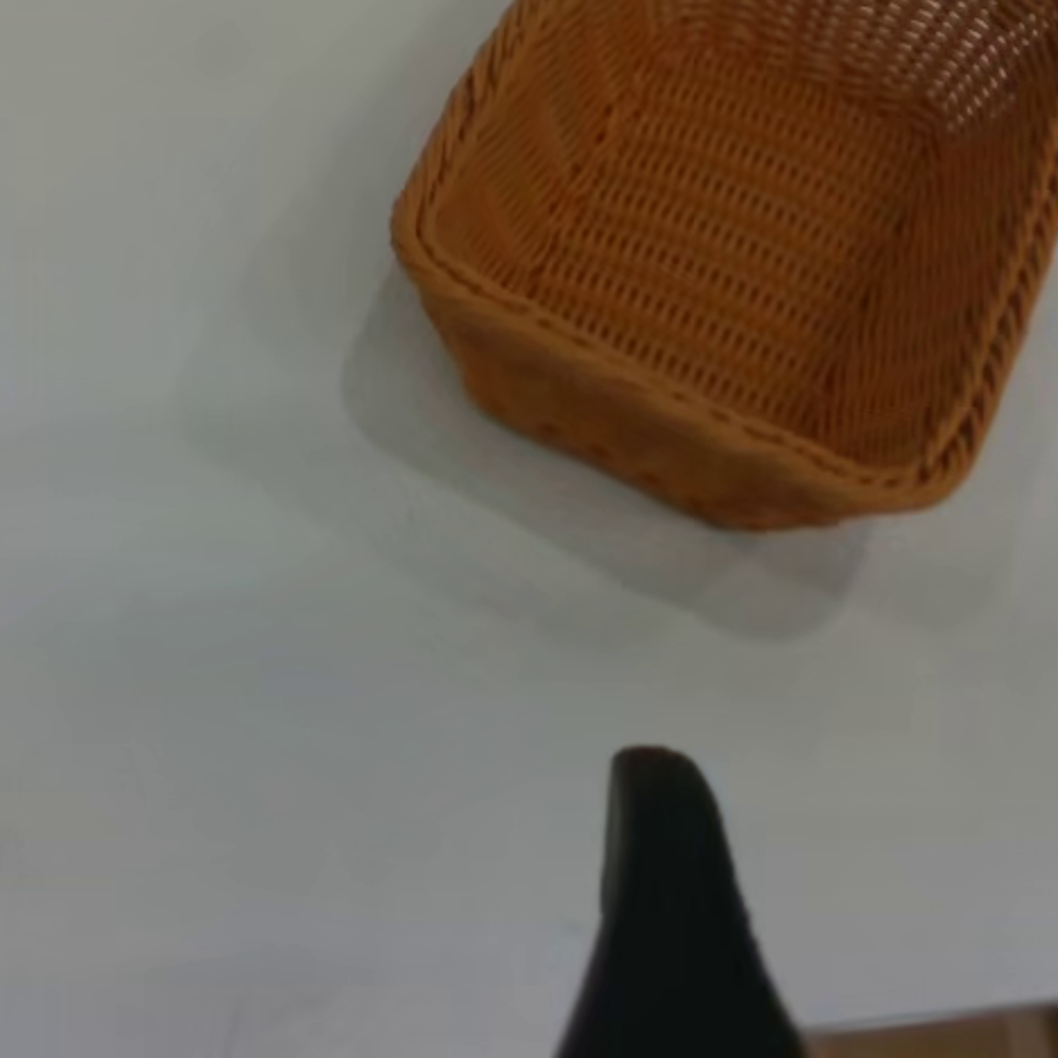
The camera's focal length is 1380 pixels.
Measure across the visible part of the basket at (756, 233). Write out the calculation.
True size ≈ 22.1 cm
Opposite edges: (396, 252), (1052, 252)
Apparent size = 1052 − 396 = 656 px
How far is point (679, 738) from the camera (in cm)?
46.9
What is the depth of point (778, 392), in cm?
52.7
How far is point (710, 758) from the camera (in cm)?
46.7
